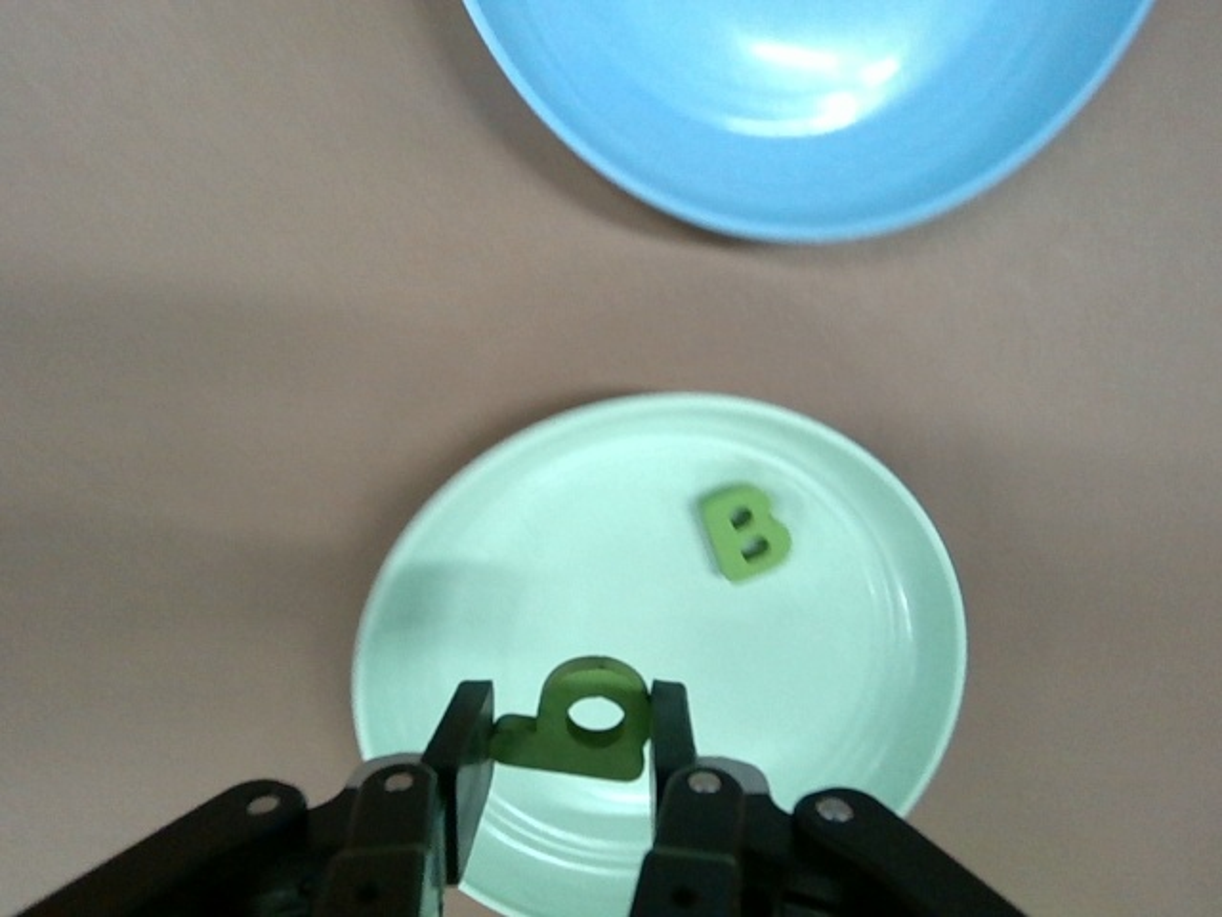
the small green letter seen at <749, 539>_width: 0.8 in.
